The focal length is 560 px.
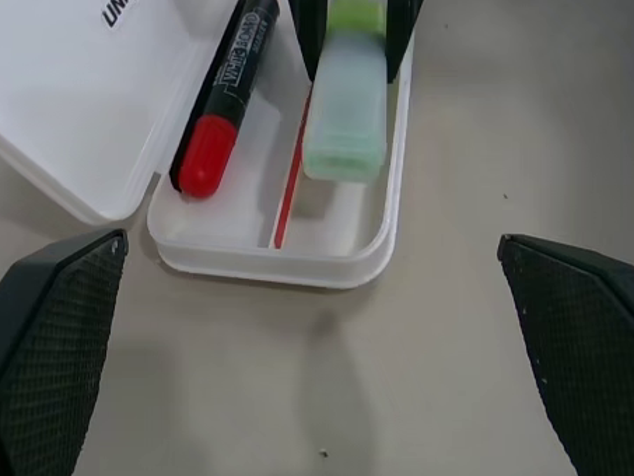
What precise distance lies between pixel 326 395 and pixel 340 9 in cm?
14.7

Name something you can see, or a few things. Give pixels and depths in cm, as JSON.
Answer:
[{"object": "red marker", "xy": [223, 100], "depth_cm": 22.4}, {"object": "highlighter", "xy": [346, 105], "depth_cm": 18.6}]

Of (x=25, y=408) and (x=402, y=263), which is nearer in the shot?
(x=25, y=408)

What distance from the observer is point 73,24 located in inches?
7.87

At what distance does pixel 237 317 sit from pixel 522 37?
0.592 feet

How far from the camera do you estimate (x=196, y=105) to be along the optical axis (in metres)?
0.241

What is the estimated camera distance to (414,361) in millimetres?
174

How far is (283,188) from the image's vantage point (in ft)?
0.712

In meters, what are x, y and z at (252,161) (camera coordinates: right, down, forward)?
(-0.027, -0.032, 0.227)

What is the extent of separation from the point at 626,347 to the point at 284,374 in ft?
0.391

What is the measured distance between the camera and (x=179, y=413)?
172 mm

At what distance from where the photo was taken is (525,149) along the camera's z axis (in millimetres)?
214

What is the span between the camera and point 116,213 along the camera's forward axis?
0.212 metres

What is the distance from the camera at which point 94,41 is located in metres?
0.209

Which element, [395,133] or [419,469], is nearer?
[419,469]

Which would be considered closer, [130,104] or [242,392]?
[242,392]

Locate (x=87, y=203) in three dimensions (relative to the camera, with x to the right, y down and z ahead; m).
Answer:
(-0.085, -0.013, 0.199)
